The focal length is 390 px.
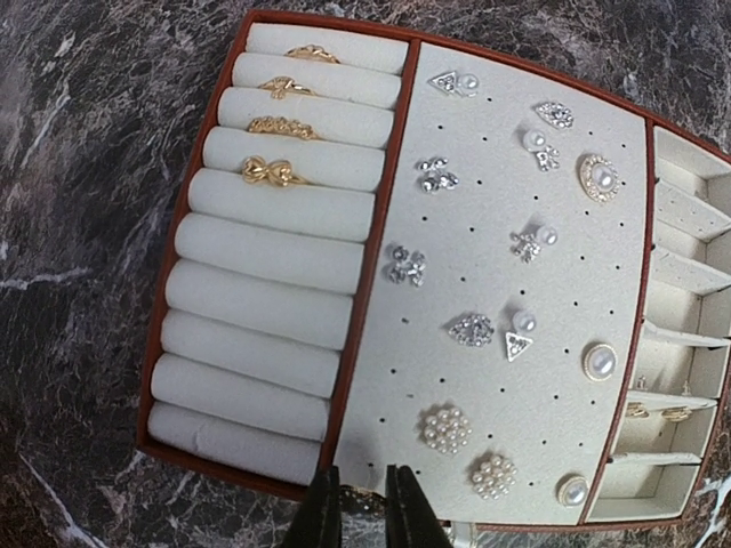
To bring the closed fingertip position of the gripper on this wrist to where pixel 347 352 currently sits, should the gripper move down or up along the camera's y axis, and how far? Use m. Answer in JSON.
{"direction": "up", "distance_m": 0.033}

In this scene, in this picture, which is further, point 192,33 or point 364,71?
point 192,33

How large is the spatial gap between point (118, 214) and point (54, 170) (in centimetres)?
4.8

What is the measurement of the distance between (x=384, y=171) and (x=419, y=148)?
1.3 centimetres

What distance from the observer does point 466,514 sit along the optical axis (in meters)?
0.101

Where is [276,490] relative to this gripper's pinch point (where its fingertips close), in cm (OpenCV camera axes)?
(-2.6, 1.1, 1.3)

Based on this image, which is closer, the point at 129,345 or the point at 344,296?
the point at 344,296

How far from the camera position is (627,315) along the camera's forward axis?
0.105 metres

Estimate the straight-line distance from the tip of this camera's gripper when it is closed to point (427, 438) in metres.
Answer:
0.022

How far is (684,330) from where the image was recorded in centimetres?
12.2

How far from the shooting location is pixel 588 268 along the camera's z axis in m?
0.106

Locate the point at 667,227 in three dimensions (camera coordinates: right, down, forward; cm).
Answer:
(12.3, -1.9, 11.9)

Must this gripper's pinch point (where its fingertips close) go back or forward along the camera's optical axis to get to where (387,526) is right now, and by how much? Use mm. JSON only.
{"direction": "back", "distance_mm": 29}

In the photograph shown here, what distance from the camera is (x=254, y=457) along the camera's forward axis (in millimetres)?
106

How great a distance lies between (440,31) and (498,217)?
0.287 feet

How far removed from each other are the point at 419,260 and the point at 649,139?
10.0 cm

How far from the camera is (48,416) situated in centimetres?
12.9

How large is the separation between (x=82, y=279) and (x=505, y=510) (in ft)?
0.577

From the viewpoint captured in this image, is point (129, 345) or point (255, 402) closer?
point (255, 402)

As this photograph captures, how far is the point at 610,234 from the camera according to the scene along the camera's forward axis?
107 millimetres

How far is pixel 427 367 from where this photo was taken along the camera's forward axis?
105 millimetres

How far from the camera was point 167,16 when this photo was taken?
139 millimetres

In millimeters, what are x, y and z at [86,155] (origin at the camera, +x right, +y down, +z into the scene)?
(-116, -52, 136)

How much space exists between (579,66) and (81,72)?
0.750 ft

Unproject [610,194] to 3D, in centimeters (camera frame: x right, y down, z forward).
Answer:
(8.2, -2.6, 10.6)
